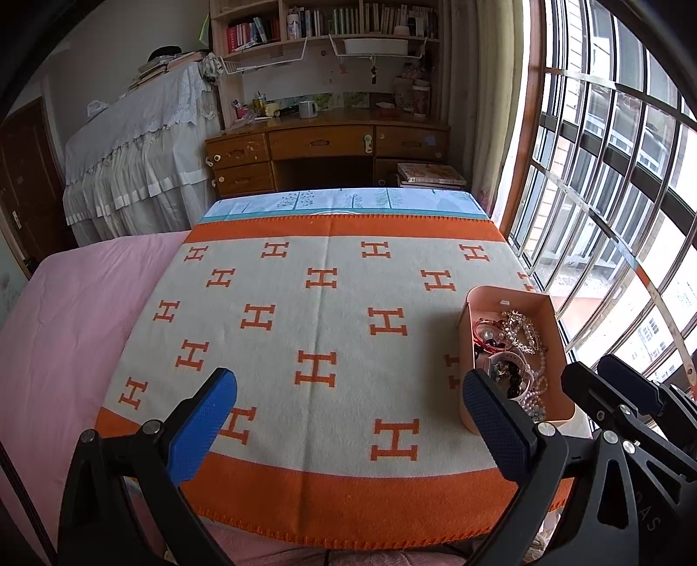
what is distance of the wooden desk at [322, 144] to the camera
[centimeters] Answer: 108.5 centimetres.
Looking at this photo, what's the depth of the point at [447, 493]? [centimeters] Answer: 19.0 centimetres.
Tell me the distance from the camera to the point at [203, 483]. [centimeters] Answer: 19.9 centimetres.
